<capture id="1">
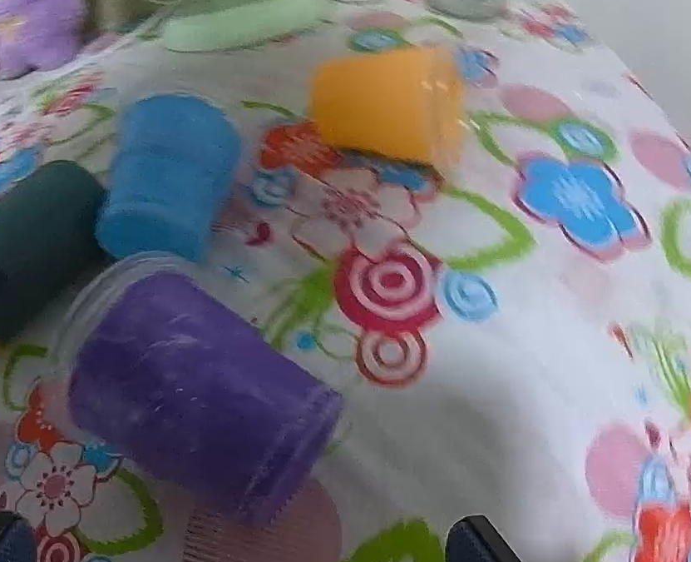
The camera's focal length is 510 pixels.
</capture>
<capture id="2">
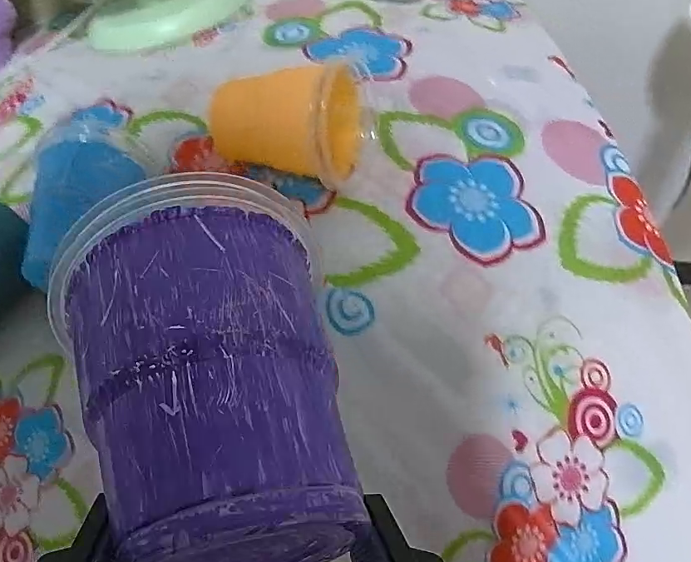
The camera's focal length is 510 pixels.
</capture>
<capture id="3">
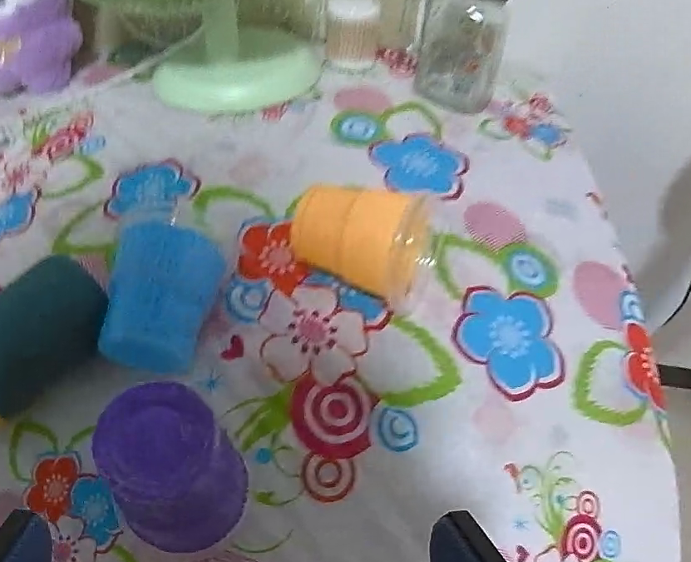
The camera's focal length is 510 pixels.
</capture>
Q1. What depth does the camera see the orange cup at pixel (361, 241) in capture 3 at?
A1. About 11.6 inches.

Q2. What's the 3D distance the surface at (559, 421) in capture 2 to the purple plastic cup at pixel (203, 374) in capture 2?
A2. About 7.4 inches.

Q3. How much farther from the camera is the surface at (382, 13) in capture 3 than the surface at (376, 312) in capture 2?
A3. 11.6 inches.

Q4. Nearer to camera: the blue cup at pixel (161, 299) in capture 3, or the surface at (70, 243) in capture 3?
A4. The blue cup at pixel (161, 299) in capture 3.

